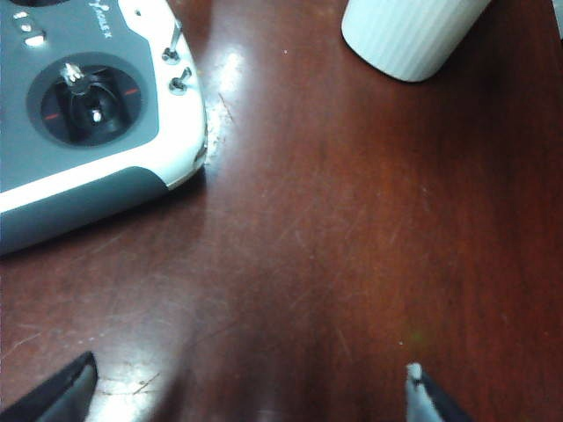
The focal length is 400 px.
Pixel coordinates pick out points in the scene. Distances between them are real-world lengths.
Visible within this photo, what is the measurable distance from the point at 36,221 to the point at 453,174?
0.831ft

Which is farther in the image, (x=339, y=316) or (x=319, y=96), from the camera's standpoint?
(x=319, y=96)

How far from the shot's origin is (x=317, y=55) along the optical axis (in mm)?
306

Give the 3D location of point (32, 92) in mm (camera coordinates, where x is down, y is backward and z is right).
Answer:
(-56, -188, -121)

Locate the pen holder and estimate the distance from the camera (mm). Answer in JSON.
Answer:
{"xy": [409, 36], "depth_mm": 271}

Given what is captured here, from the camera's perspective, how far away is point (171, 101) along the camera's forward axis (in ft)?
0.646

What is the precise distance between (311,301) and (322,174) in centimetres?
8.5

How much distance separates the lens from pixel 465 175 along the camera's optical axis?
28.5 centimetres

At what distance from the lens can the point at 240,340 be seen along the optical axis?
0.689 feet

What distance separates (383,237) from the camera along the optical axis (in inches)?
9.90

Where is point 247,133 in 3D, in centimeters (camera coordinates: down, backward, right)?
(-5.2, -26.5, -2.7)

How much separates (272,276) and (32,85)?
15.3 cm

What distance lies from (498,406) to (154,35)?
0.896 ft

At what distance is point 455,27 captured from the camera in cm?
26.3

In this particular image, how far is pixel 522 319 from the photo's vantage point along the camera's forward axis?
246 millimetres

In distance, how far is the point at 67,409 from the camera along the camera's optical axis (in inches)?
3.07

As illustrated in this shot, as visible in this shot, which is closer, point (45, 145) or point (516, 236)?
point (45, 145)
